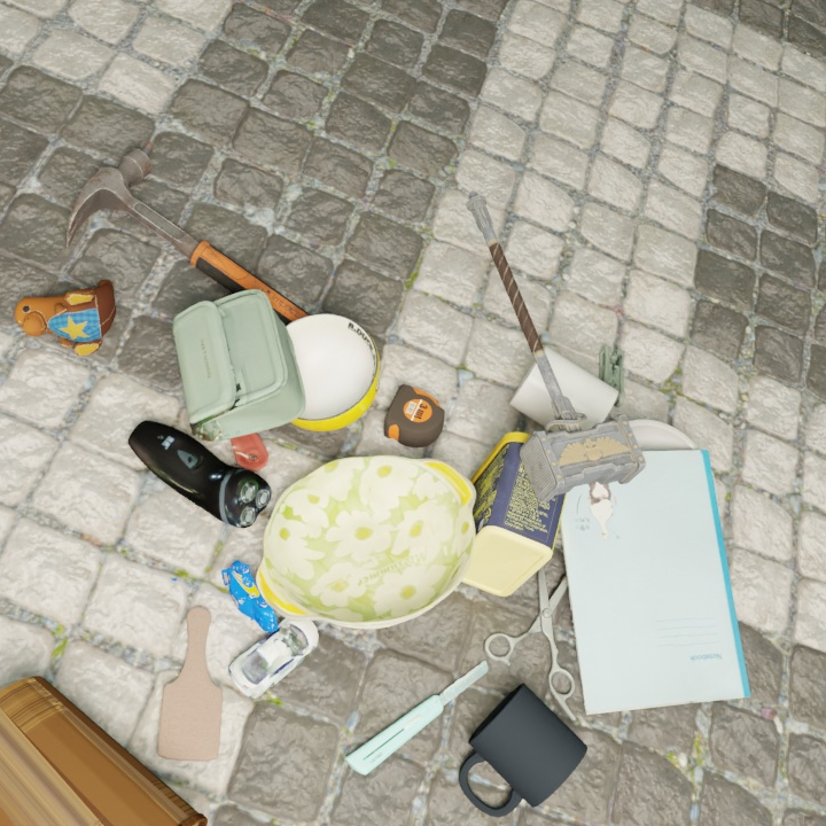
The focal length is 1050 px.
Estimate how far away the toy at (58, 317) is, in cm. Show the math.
Endpoints: (13, 314), (115, 314)
Real size ≈ 10.0 cm
Size in the image = 115 - 13 = 102 px
Distance = focal length * real size / size in the image = 1050 * 10.0 / 102 = 102.9 cm
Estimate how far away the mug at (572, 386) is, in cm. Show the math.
Endpoints: (527, 372), (605, 421)
Real size ≈ 9.9 cm
Size in the image = sqrt((605 - 527)^2 + (421 - 372)^2) = 92 px
Distance = focal length * real size / size in the image = 1050 * 9.9 / 92 = 113.0 cm
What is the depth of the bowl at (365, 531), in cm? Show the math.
Endpoints: (262, 538), (474, 538)
Real size ≈ 19.3 cm
Size in the image = 474 - 262 = 212 px
Distance = focal length * real size / size in the image = 1050 * 19.3 / 212 = 95.6 cm
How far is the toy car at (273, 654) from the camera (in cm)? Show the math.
Endpoints: (234, 686), (315, 623)
Real size ≈ 9.0 cm
Size in the image = sqrt((315 - 234)^2 + (686 - 623)^2) = 103 px
Distance = focal length * real size / size in the image = 1050 * 9.0 / 103 = 91.7 cm
